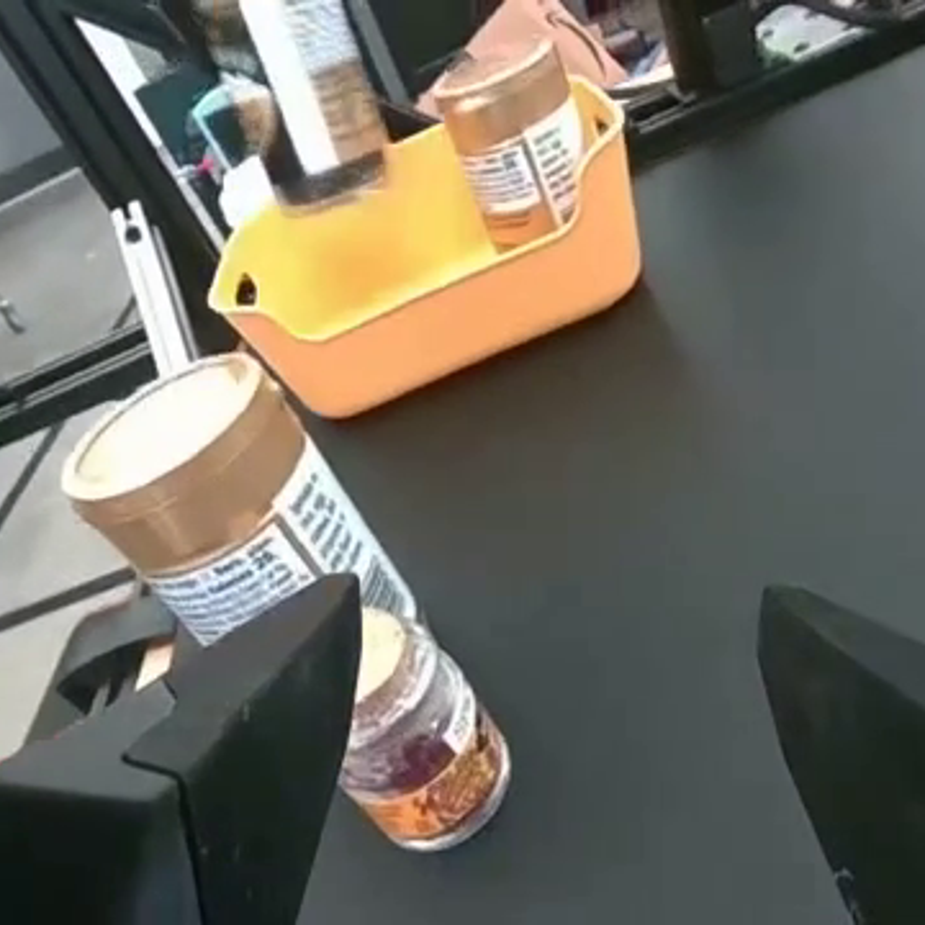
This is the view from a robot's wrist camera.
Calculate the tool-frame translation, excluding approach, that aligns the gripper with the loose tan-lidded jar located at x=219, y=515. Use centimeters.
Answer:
left: 7.7, down: 2.8
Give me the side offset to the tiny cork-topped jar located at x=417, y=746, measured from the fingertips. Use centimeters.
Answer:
left: 2.8
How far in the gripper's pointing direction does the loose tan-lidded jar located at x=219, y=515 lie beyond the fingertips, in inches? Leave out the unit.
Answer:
3.6
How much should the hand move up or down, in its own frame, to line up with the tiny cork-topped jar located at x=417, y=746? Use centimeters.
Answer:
down: 7.6
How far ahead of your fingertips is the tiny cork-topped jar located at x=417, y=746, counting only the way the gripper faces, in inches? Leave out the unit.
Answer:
2.6
